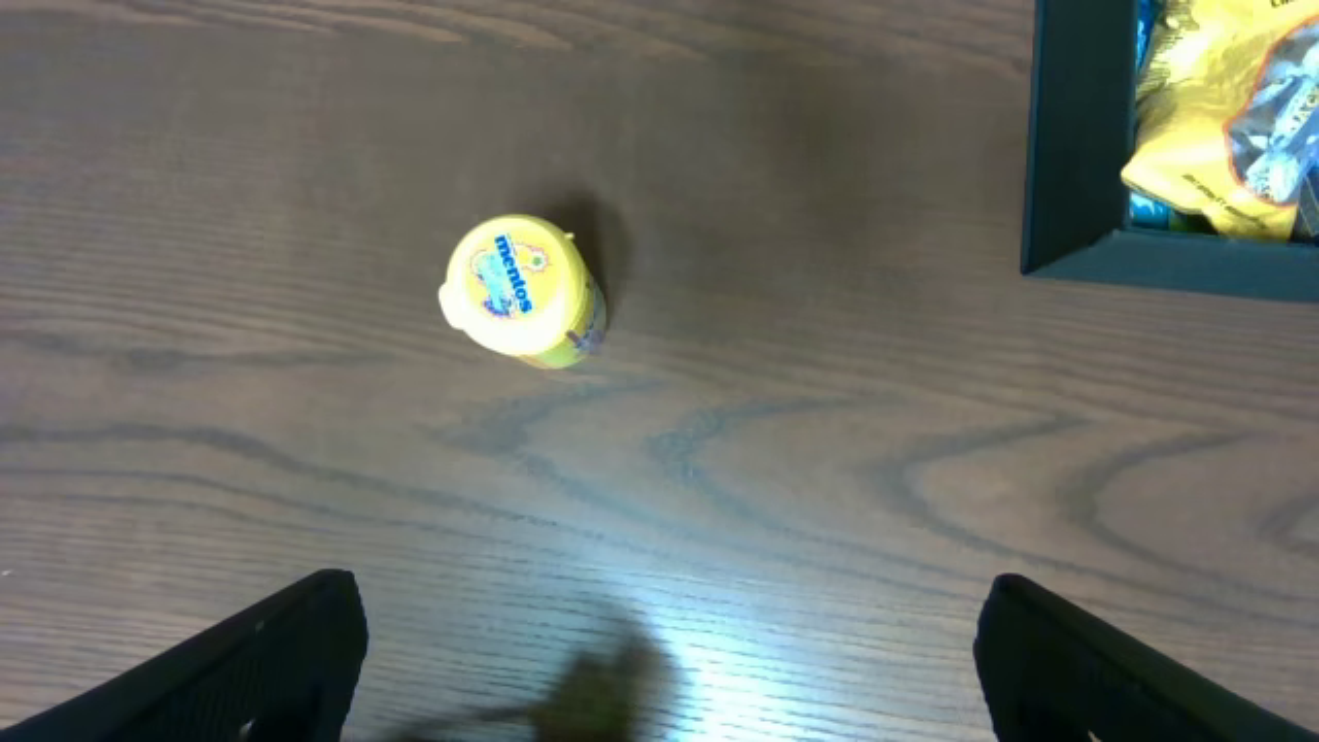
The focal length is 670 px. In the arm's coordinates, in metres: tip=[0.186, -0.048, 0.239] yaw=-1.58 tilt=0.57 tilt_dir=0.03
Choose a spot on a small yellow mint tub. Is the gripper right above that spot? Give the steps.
Small yellow mint tub: at (520, 291)
Going straight down, the gripper lands at: (672, 492)
Error right in the picture ≈ -0.060 m
Error up in the picture ≈ 0.082 m
Picture right, in the arm's axes = (cos(yaw), sin(yaw)) = (cos(-1.58), sin(-1.58)) = (-0.009, -1.000)
Picture up, in the arm's axes = (-sin(yaw), cos(yaw)) = (1.000, -0.009)
Move = error right * picture right + error up * picture up = -0.060 * (-0.009, -1.000) + 0.082 * (1.000, -0.009) = (0.083, 0.059) m
Target = tip + move = (0.186, -0.048) + (0.083, 0.059) = (0.269, 0.011) m
Length of the move = sqrt(0.083^2 + 0.059^2) = 0.102 m
Lined up (within 0.02 m)? 0.102 >= 0.02, so no
